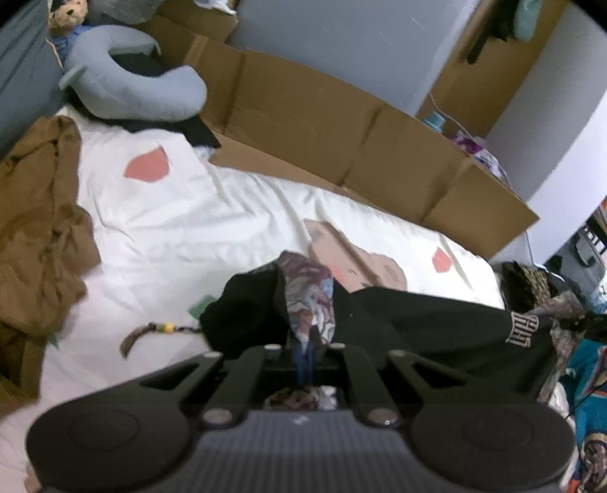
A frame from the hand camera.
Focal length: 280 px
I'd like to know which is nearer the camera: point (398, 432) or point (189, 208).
It's point (398, 432).

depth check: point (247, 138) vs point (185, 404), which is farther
Point (247, 138) is more distant.

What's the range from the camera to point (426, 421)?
Depth: 54 mm.

